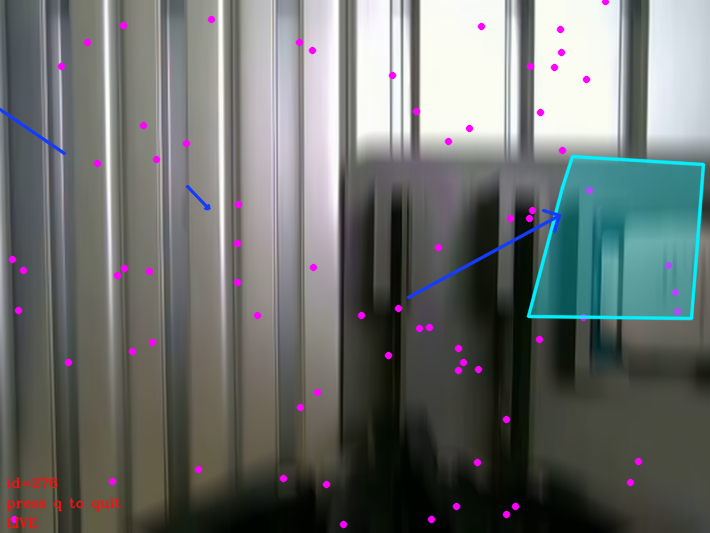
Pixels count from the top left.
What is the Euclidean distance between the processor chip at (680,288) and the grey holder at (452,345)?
0.072 metres
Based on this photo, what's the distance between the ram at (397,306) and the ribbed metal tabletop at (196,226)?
0.077 metres
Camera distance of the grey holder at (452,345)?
0.175 metres
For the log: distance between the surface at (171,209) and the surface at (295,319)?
0.059 metres
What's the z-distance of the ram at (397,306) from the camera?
0.159 metres
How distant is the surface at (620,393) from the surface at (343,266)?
0.104 metres
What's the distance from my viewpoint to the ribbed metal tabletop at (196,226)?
0.182 metres
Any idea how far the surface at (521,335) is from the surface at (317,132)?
0.095 metres
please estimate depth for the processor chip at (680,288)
0.159 metres
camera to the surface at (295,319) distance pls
0.183 metres
